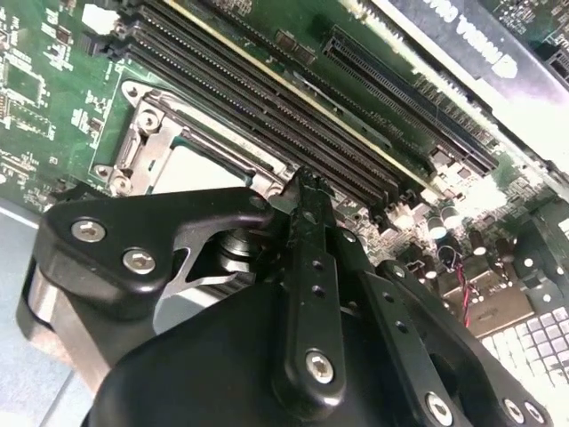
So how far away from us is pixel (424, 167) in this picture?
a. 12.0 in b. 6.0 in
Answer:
b
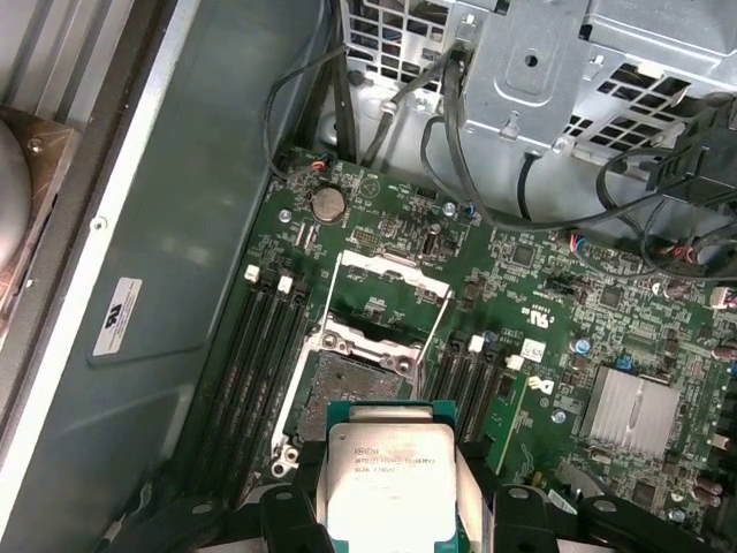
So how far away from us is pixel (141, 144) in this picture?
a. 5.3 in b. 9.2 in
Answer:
a
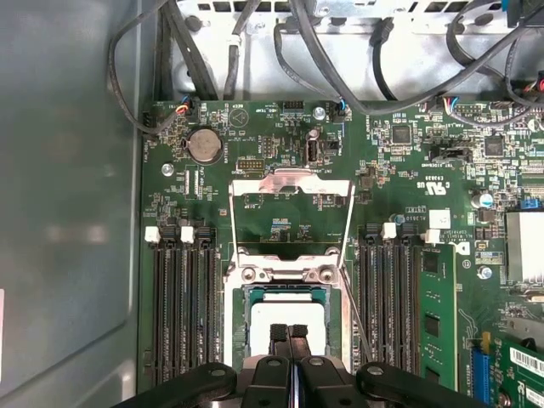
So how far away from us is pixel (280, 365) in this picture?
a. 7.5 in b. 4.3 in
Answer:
b
